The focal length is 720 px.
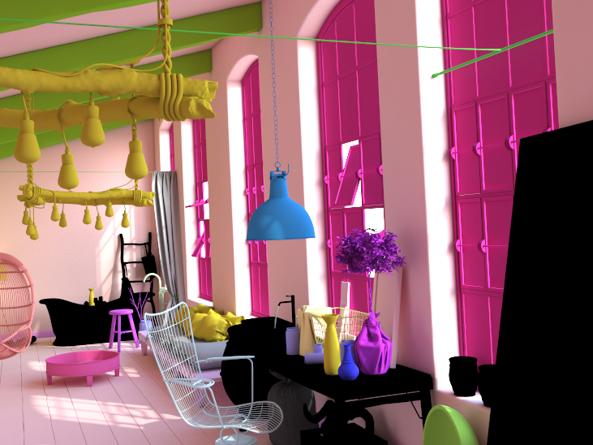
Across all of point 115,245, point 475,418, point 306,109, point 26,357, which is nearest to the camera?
point 475,418

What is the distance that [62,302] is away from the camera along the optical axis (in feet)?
39.5

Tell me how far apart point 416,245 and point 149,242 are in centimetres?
899

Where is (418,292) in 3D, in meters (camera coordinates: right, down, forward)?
(0.80, 0.46, 4.80)

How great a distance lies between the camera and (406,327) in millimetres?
4972

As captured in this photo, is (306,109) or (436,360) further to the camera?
(306,109)

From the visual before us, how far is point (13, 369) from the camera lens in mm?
9658

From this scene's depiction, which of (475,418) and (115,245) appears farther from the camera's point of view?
(115,245)

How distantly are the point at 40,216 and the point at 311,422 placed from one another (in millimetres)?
8467

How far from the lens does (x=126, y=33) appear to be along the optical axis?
22.6 ft

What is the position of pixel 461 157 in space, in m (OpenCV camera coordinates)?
(1.06, -0.41, 4.64)

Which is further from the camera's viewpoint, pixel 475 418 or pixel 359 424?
pixel 359 424

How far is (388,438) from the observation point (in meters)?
5.28

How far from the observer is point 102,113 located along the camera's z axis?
3306mm

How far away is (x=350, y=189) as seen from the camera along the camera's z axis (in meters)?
6.05

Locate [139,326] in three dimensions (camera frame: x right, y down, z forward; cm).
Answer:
(-262, 172, 1193)

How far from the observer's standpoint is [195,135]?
11165 millimetres

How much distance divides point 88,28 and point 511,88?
3933mm

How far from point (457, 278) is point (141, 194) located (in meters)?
4.77

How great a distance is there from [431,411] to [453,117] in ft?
6.05

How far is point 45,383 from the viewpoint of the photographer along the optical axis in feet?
28.3

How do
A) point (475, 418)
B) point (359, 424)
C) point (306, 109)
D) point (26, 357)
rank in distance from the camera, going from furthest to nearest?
point (26, 357)
point (306, 109)
point (359, 424)
point (475, 418)

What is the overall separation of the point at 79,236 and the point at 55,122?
9.60 m
